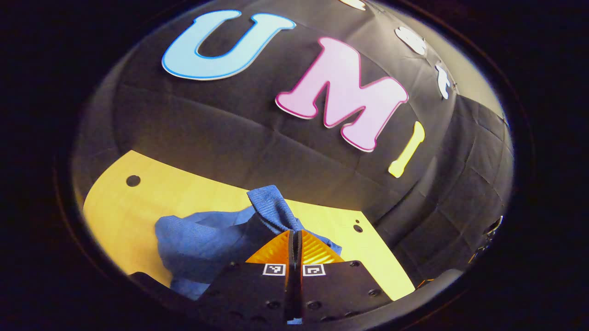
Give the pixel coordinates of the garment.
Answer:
(202, 243)

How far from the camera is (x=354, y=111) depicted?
1.187 ft

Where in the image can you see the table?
[138, 207]

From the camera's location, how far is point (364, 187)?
1.920 ft

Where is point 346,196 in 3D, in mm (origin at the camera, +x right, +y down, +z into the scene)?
(228, 135, 600)

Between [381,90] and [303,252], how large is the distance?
0.47 meters

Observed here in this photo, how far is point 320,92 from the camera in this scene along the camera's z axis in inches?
12.80

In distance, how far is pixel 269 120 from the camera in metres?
0.37

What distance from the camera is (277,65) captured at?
0.28 metres

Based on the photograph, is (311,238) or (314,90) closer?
(311,238)

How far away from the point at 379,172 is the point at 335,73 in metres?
0.46

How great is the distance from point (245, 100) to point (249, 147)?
153 mm

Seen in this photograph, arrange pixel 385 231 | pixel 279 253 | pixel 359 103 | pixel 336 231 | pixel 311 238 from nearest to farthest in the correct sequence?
pixel 279 253
pixel 311 238
pixel 359 103
pixel 336 231
pixel 385 231

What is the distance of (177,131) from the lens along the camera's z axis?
31.6cm

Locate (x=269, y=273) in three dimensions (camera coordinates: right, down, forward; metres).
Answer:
(-0.013, 0.065, 0.060)

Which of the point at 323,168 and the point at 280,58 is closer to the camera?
the point at 280,58

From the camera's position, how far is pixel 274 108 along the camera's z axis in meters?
0.35

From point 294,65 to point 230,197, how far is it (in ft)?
1.51

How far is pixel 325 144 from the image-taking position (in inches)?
16.56
